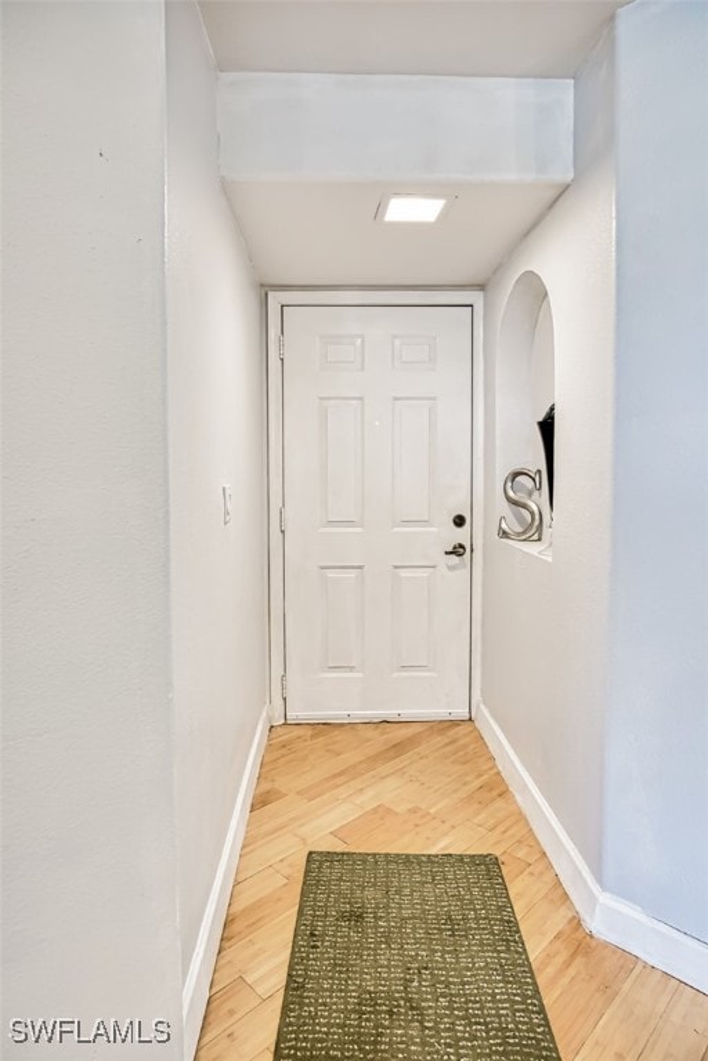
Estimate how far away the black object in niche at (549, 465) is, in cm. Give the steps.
Edge pixels: (552, 403), (551, 513)
True size ≈ 39.8 cm
Size in pixels = √((552 - 551)² + (513 - 403)²) = 110 px
Focal length ≈ 620 px
Depth = focal length · true size / size in pixels = 620 · 39.8 / 110 = 224.3 cm
